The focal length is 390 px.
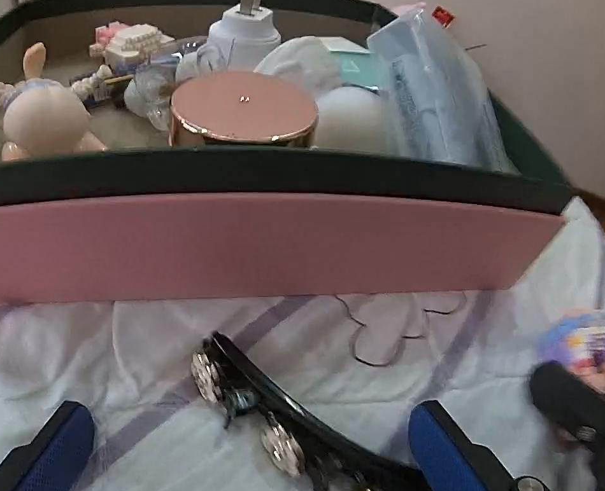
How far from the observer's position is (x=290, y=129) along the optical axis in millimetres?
108

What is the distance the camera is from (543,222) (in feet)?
0.43

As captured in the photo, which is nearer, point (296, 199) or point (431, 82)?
point (296, 199)

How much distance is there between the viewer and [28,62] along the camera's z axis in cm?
14.9

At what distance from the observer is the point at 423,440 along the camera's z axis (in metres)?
0.10

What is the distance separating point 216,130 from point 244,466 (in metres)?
0.09

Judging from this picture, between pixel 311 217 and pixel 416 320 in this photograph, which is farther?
pixel 416 320

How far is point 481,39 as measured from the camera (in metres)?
1.24

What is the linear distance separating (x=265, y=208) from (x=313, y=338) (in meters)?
0.05

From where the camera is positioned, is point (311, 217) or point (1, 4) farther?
point (1, 4)

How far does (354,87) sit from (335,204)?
80mm

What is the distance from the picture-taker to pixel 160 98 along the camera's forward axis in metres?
0.18

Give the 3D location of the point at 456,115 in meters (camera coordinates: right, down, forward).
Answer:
(0.063, -0.054, 0.145)

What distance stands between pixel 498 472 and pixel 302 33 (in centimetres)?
30.5

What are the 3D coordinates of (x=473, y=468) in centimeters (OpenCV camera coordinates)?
(4.1, 4.9, 7.4)

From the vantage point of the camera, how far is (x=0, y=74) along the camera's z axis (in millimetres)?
186

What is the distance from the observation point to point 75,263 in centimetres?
10.3
